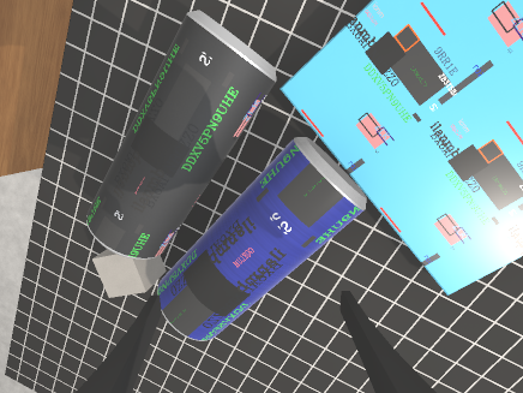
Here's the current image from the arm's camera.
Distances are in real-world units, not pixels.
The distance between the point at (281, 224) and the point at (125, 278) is 12.2 cm.
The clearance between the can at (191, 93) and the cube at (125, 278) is 0.7 cm.
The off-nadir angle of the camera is 17°.
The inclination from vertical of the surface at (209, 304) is 83°.
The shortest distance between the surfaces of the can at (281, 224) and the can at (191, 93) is 1.1 cm.
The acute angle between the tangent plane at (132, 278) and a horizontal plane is 1°.
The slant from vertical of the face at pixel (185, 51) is 64°.
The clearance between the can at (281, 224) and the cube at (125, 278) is 1.2 cm.
